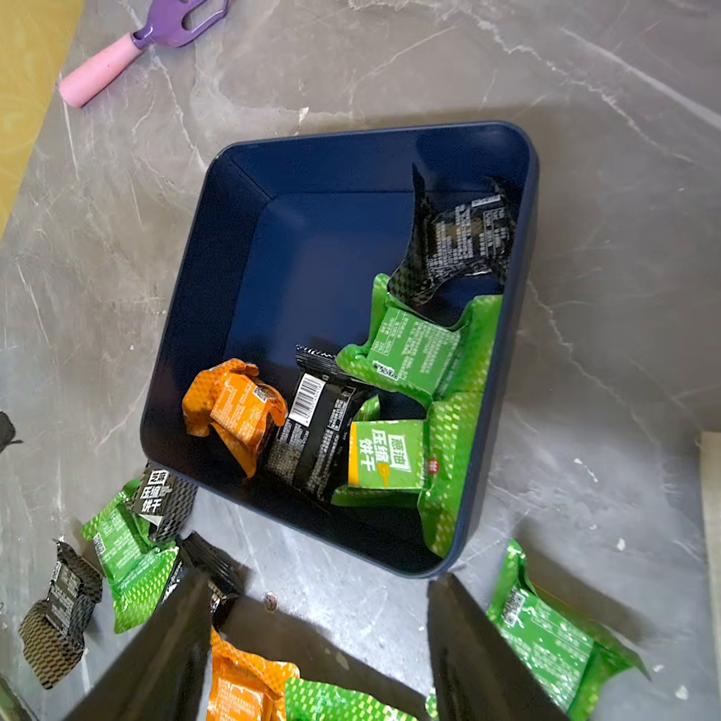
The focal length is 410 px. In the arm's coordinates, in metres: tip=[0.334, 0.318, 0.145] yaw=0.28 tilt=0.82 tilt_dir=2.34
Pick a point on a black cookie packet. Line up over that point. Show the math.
Black cookie packet: pixel (309, 446)
Where the gripper would land: (417, 533)
Error right in the image: about -0.061 m
Error up in the image: about 0.039 m
Image right, in the arm's axes = (cos(yaw), sin(yaw)) = (cos(0.28), sin(0.28)) = (0.961, 0.276)
Image up, in the arm's axes = (-sin(yaw), cos(yaw)) = (-0.276, 0.961)
Move = error right * image right + error up * image up = -0.061 * (0.961, 0.276) + 0.039 * (-0.276, 0.961) = (-0.069, 0.021) m
Goal = tip + move = (0.334, 0.318) + (-0.069, 0.021) = (0.265, 0.339) m
Distance to move = sqrt((-0.069)^2 + 0.021^2) = 0.072 m
Lined up before moving (within 0.02 m)? 0.072 >= 0.02, so no
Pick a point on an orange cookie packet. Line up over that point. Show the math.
Orange cookie packet: pixel (233, 404)
Where the gripper would land: (417, 533)
Error right in the image: about -0.112 m
Error up in the image: about 0.064 m
Image right, in the arm's axes = (cos(yaw), sin(yaw)) = (cos(0.28), sin(0.28)) = (0.961, 0.276)
Image up, in the arm's axes = (-sin(yaw), cos(yaw)) = (-0.276, 0.961)
Move = error right * image right + error up * image up = -0.112 * (0.961, 0.276) + 0.064 * (-0.276, 0.961) = (-0.125, 0.031) m
Goal = tip + move = (0.334, 0.318) + (-0.125, 0.031) = (0.209, 0.349) m
Distance to move = sqrt((-0.125)^2 + 0.031^2) = 0.129 m
Lined up before moving (within 0.02 m)? 0.129 >= 0.02, so no
